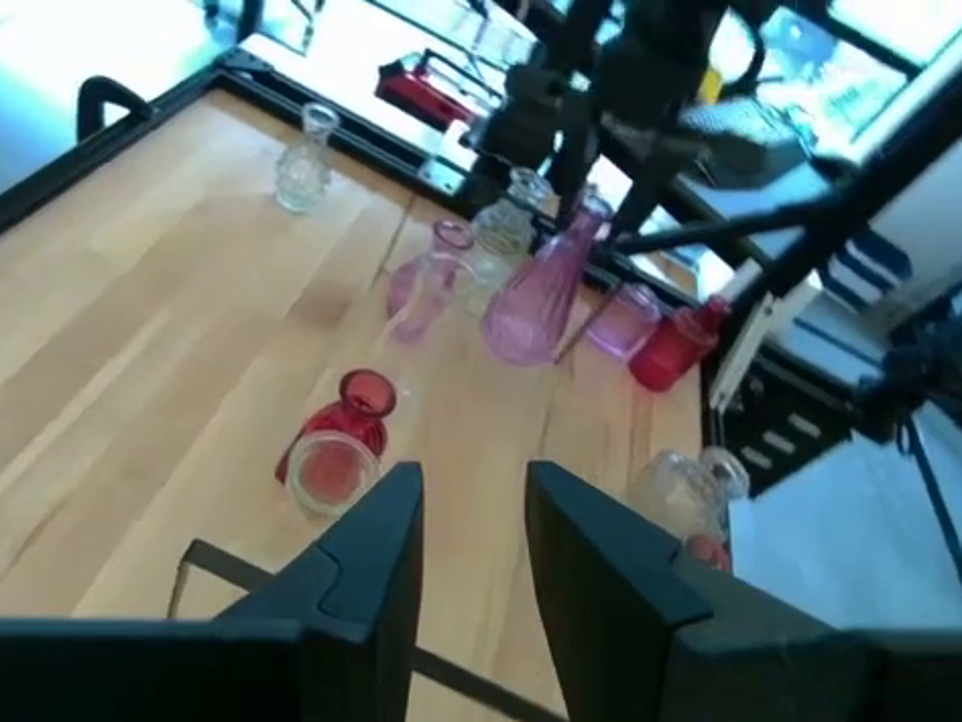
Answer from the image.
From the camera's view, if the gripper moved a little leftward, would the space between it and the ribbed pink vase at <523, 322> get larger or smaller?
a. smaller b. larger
b
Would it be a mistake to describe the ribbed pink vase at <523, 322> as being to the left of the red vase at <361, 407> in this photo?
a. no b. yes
b
